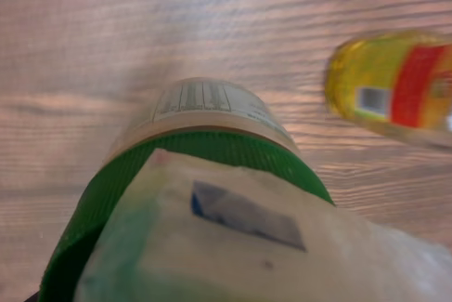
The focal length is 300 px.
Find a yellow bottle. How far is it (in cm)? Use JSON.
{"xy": [415, 79], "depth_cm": 15.6}
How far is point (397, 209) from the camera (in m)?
0.29
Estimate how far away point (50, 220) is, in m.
0.25
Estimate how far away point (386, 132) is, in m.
0.19
